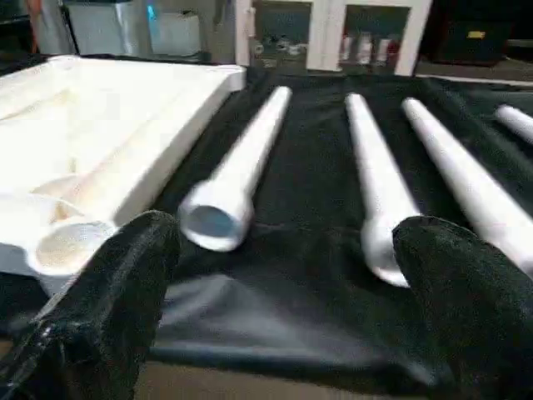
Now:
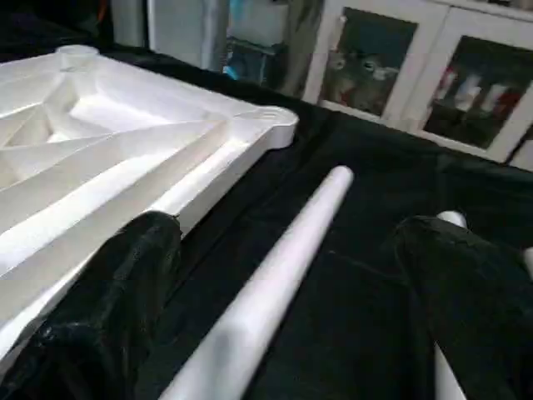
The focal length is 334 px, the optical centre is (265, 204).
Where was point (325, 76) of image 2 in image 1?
[249, 60]
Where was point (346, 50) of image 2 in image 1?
[261, 36]
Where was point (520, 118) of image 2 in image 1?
[407, 61]
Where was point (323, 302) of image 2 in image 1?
[293, 141]
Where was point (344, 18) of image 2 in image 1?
[253, 9]
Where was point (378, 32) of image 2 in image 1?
[283, 16]
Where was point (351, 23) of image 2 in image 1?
[260, 13]
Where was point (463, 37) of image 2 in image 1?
[347, 6]
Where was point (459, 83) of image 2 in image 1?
[356, 44]
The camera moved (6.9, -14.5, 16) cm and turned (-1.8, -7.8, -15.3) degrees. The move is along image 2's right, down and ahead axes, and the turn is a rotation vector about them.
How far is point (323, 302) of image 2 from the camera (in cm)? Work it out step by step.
Match in image 1: (293, 141)
Lens distortion: small
With the camera's turn undone = (293, 141) rotated by (1.8, 7.8, 15.3) degrees = (357, 145)
Parallax in y = 145 - 302 = -157 px
Pixels from centre = 145 - 204 = -59 px
Depth = (focal length * move down - pixels from centre * move ahead) / parallax = (334 * (-14.5) - (-59) * 16) / (-157) = (-4843 - (-944)) / (-157) = -3899 / (-157) = 24.8 cm
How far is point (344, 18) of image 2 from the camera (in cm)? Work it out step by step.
Match in image 1: (253, 9)
Lens distortion: small
With the camera's turn undone = (253, 9) rotated by (1.8, 7.8, 15.3) degrees = (354, 2)
Parallax in y = 2 - 18 = -16 px
Pixels from centre = 2 - 204 = -202 px
Depth = (focal length * move down - pixels from centre * move ahead) / parallax = (334 * (-14.5) - (-202) * 16) / (-16) = (-4843 - (-3232)) / (-16) = -1611 / (-16) = 100.7 cm
